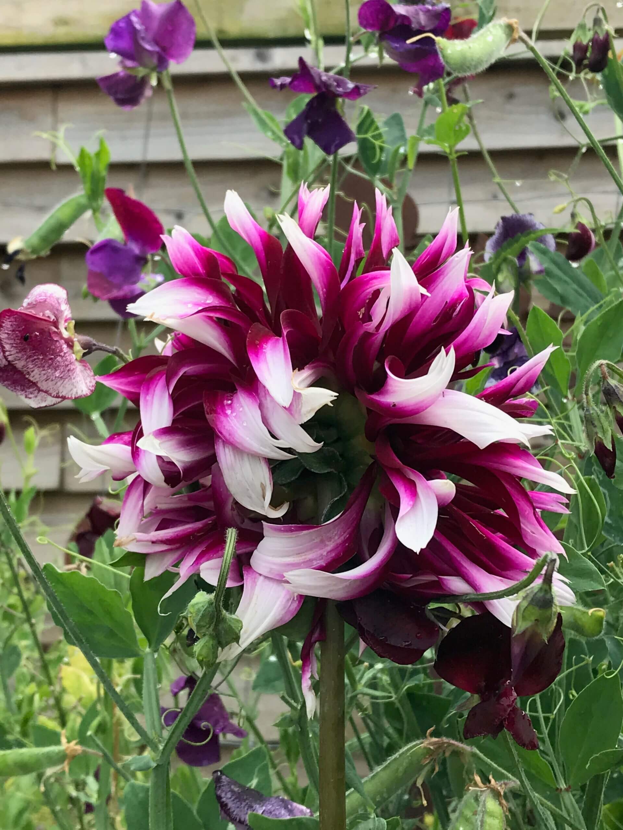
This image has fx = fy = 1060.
Estimate the real-world distance between the green seed pod at 478,48 and the pea pod at 390,778. [cm] No need to be exact. Answer in JSON.
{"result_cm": 32}

So how far away from us is the green seed pod at 478,48 in this picture, in cm? No need to be exact. Answer in JSON.
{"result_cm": 49}

Camera-to-dark maroon sweet pea flower at 497,675 range, in cm? No need to be exact. Answer in JSON.
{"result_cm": 32}

Estimate the true distance between the dark maroon sweet pea flower at 497,675 and pixel 398,587. [cm] No need to be exact. Answer in JSON.
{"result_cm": 4}

Is the pea pod at 390,778 more than 80 centimeters from where the picture was taken? Answer in JSON.
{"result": false}

